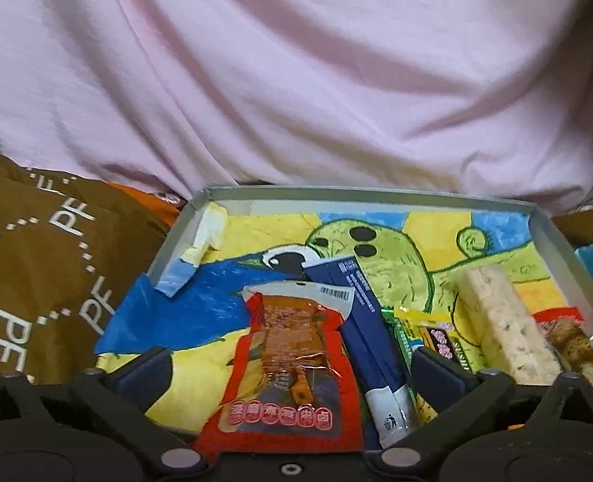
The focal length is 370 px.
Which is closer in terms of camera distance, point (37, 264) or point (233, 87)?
point (37, 264)

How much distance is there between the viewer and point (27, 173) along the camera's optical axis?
266 mm

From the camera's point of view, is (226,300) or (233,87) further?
(233,87)

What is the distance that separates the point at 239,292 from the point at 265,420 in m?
0.134

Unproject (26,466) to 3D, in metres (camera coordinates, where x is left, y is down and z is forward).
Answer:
(0.045, 0.036, 0.041)

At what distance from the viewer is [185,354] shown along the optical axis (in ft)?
0.776

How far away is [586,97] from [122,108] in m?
0.527

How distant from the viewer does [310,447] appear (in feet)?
0.496

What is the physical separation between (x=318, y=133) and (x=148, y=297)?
196 millimetres

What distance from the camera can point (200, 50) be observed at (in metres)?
0.299

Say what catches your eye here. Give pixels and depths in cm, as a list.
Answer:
- shallow tray (554, 240): 28.9 cm
- red pouch (282, 416): 16.6 cm

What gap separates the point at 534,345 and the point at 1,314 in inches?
12.53

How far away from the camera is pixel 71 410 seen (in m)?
0.077

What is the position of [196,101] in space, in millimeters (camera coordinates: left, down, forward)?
(91, -128, 317)

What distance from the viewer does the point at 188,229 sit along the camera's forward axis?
1.059 feet

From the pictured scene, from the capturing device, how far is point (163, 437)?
0.217 ft

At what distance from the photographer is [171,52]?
11.96 inches

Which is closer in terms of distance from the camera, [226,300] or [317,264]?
[226,300]
